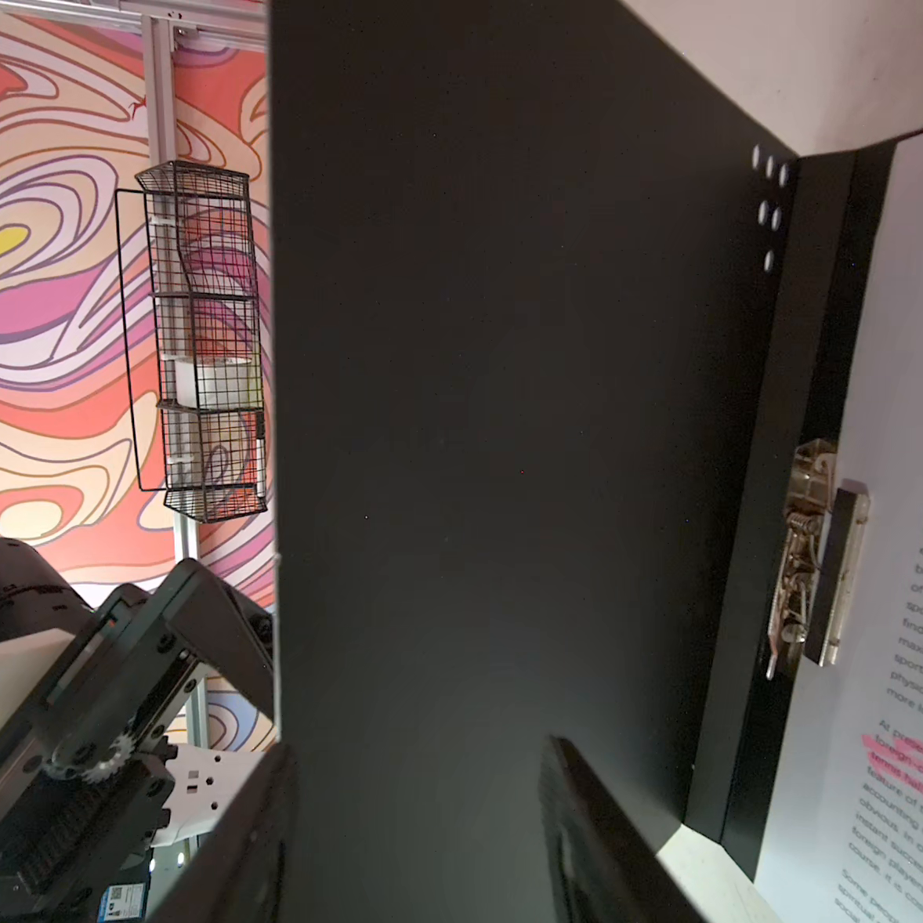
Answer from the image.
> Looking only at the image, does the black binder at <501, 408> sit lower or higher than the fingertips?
higher
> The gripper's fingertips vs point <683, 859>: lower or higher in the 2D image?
higher
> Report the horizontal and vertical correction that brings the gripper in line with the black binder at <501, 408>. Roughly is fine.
1 inch to the right and 2 inches up
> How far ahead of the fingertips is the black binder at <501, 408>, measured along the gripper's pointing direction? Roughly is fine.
2 inches
